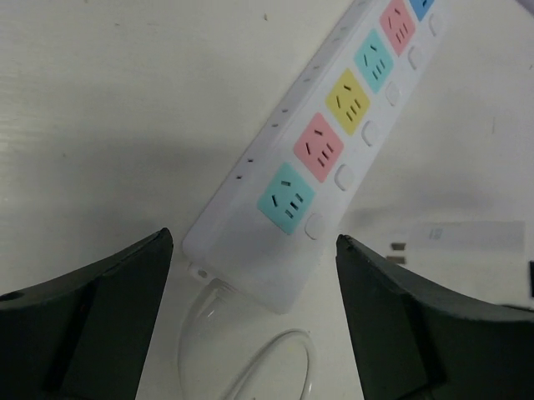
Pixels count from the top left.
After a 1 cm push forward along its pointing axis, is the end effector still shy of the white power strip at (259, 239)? Yes.
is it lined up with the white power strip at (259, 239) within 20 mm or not No.
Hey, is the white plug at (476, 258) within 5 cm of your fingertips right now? No.
